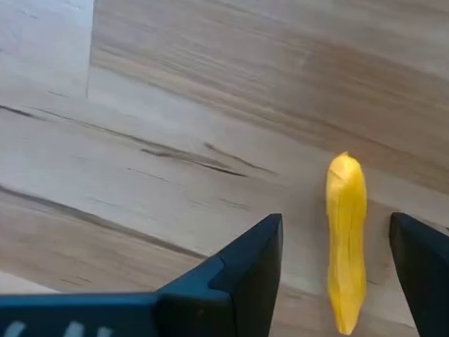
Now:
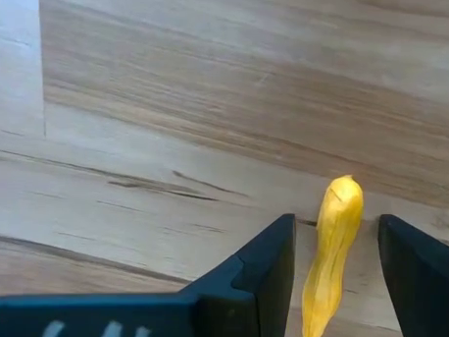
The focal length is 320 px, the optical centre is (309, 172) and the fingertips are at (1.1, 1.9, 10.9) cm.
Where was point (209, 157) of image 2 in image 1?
[243, 132]
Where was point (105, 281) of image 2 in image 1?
[126, 250]
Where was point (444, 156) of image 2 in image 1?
out of view
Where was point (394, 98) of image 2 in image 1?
[436, 85]
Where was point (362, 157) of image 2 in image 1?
[397, 143]
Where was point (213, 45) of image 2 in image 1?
[262, 20]
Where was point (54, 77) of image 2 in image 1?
[102, 41]
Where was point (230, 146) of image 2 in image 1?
[265, 122]
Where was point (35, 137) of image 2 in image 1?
[77, 99]
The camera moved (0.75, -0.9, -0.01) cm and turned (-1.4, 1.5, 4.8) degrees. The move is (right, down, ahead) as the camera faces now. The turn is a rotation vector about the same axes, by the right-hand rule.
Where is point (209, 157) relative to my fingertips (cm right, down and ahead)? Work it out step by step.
Same point in image 1: (243, 132)
Lens distortion: small
Corrected for the turn = (243, 132) rotated by (1.4, -1.5, -4.8) degrees = (231, 130)
Parallax in y = 130 - 157 = -27 px
Pixels from centre = 130 - 172 = -42 px
Depth = (focal length · move down - pixels from centre · move ahead) / parallax = (320 · (-0.9) - (-42) · (-0.01)) / (-27) = (-288 - 0.42) / (-27) = -288.42 / (-27) = 10.7 cm
Right of the camera = (x - centre x) · depth / focal length = (209 - 309) · 10.7 / 320 = -3.3 cm
Down from the camera = (y - centre y) · depth / focal length = (157 - 172) · 10.7 / 320 = -0.5 cm
From the fingertips = (right, down, depth) - fingertips = (-3.3, -0.5, 10.7) - (1.1, 1.9, 10.9) = (-4.4, -2.4, -0.2) cm
Between the fingers? no
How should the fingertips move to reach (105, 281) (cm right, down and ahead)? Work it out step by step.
Same point in image 1: (126, 250)
Lens distortion: small
Corrected for the turn = (126, 250) rotated by (1.4, -1.5, -4.8) degrees = (123, 258)
Parallax in y = 258 - 281 = -23 px
Pixels from centre = 258 - 172 = 86 px
Depth = (focal length · move down - pixels from centre · move ahead) / parallax = (320 · (-0.9) - 86 · (-0.01)) / (-23) = (-288 - (-0.86)) / (-23) = -287.14 / (-23) = 12.5 cm
Right of the camera = (x - centre x) · depth / focal length = (105 - 309) · 12.5 / 320 = -8.0 cm
Down from the camera = (y - centre y) · depth / focal length = (281 - 172) · 12.5 / 320 = 4.3 cm
From the fingertips = (right, down, depth) - fingertips = (-8.0, 4.3, 12.5) - (1.1, 1.9, 10.9) = (-9.1, 2.4, 1.6) cm
Between the fingers? no
